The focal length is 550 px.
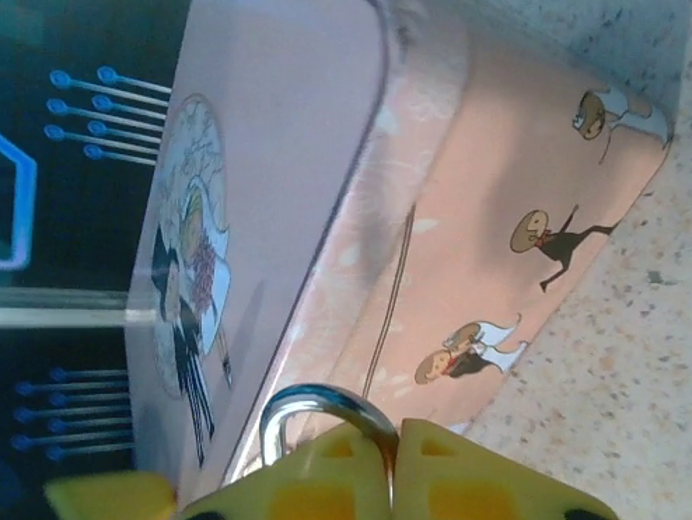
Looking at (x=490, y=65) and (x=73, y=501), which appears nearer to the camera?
(x=490, y=65)

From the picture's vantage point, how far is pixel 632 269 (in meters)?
0.140

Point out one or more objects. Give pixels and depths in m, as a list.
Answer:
- tin (495, 217): 0.122 m

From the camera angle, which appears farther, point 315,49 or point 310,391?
point 315,49

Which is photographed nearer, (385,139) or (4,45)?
(385,139)

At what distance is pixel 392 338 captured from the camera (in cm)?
13.4

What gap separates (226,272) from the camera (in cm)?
16.6

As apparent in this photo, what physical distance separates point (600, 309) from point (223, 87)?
13.5 centimetres

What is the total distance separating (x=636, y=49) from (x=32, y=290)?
87.4cm

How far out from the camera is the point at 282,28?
0.139 metres

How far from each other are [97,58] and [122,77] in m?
0.030

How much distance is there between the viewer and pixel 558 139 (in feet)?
0.378

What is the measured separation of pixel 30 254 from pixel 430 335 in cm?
77.2

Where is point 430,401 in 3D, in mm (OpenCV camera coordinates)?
(26, 42, 164)

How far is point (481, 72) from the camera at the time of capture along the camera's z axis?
10.0 centimetres

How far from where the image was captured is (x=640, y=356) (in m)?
0.137

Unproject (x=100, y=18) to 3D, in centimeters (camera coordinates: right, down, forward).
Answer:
(-22.3, -21.9, 50.7)

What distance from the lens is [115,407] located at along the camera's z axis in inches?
32.47
